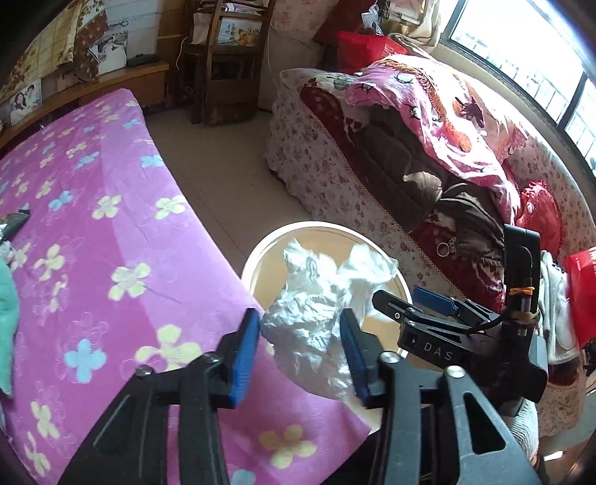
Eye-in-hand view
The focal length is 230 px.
Q1. Which would the camera see as farther away: pixel (365,66) or pixel (236,161)?
A) pixel (365,66)
B) pixel (236,161)
A1. B

Q2. Which object has the greater depth, pixel (344,342) or pixel (138,153)?
A) pixel (344,342)
B) pixel (138,153)
A2. B

Q3. How big is the depth gap between pixel (395,218) and pixel (302,422)?
A) 22.8 cm
B) 39.7 cm
C) 68.9 cm
A3. B

Q4. What's the distance between pixel (220,110) and pixel (395,218)?
A) 115.9 cm
B) 194.9 cm
A4. A

Q5. Now find how far pixel (344,342) is from pixel (365,66).
A) 45.5 cm
B) 22.0 cm
C) 93.8 cm
D) 193.6 cm
A5. C

Q6. Is it more than 50 cm from the camera to pixel (220,110)?
A) Yes
B) No
A6. A

